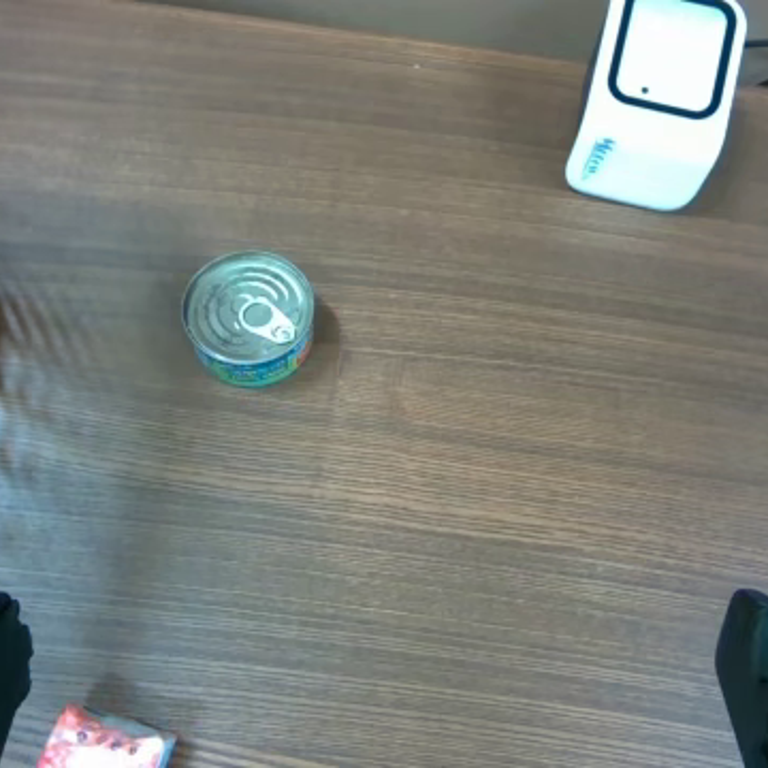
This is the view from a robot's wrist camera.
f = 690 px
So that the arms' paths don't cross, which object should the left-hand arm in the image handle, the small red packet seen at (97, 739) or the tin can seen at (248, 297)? the small red packet
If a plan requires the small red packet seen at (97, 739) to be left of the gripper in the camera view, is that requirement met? yes
